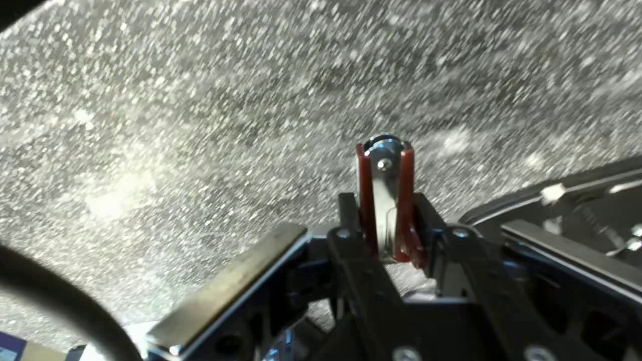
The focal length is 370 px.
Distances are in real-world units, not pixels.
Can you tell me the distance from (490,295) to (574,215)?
11.03 inches

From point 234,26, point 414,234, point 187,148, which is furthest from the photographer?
point 187,148

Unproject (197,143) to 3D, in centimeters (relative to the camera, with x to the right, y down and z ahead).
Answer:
(-9.2, -2.9, 26.9)

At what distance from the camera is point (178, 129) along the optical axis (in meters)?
0.259

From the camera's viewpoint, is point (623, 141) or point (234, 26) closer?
point (234, 26)

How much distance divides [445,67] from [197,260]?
298 mm

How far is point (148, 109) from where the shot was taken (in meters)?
0.246

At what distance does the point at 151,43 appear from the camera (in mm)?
214

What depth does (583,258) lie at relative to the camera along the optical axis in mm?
112

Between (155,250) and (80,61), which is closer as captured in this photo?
(80,61)

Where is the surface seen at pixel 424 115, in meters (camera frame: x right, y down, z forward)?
(0.070, -0.046, 0.256)

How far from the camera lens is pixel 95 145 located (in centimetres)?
26.6

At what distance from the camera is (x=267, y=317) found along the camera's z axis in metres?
0.087

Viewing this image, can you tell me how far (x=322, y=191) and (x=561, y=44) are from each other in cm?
19.1

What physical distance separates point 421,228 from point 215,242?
257 mm

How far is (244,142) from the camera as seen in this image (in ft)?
0.883

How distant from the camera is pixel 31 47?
213 mm

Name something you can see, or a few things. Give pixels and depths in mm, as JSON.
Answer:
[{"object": "staple remover", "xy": [408, 176], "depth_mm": 148}, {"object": "speckled counter", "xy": [225, 126], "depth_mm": 258}]
